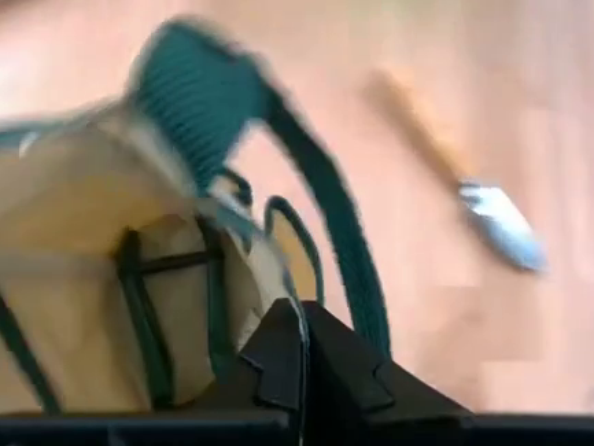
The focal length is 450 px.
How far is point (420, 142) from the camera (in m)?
0.304
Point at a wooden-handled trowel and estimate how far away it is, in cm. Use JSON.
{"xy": [502, 225], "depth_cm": 30.4}
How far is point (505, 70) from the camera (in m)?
0.328
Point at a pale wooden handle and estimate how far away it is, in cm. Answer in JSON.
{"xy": [414, 114], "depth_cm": 30.7}
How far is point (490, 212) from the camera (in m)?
0.305
